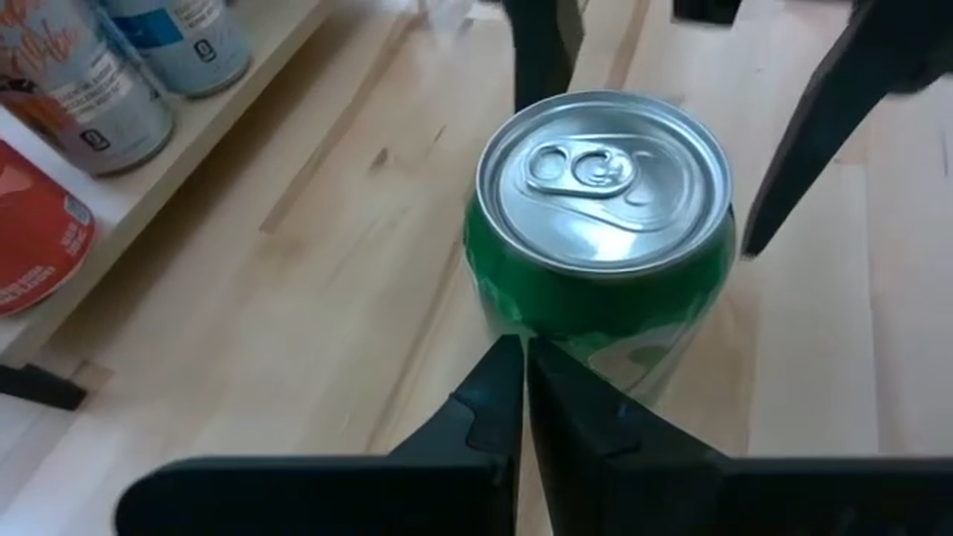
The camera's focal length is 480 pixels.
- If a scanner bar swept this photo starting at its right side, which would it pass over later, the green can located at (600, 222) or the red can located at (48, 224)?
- The red can
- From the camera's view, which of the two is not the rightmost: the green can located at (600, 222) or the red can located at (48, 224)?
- The red can
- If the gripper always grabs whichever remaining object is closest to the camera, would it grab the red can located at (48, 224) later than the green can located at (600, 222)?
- Yes
